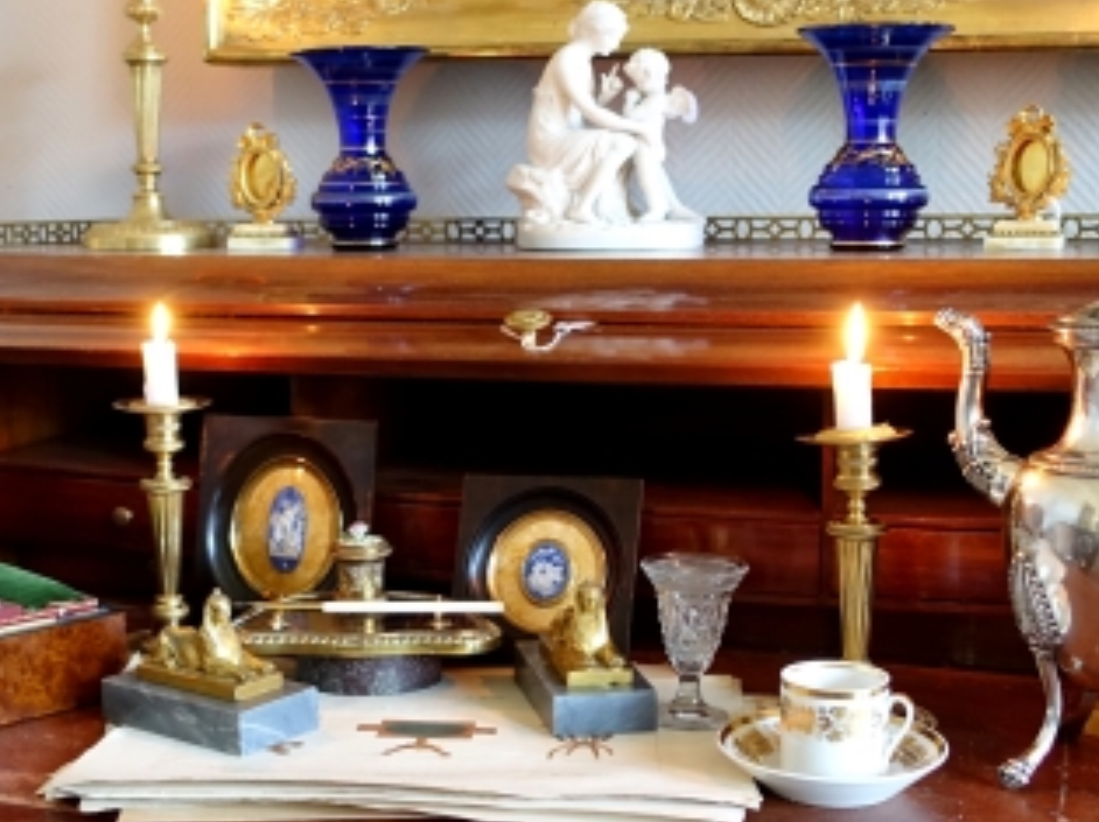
Depth reading at the white ceramic sculpture at column 603, row 148, in feet? Roughly is fine.
Answer: 6
teleop here, will the white ceramic sculpture at column 603, row 148 fit between the pads at 1 ft open?
Answer: yep
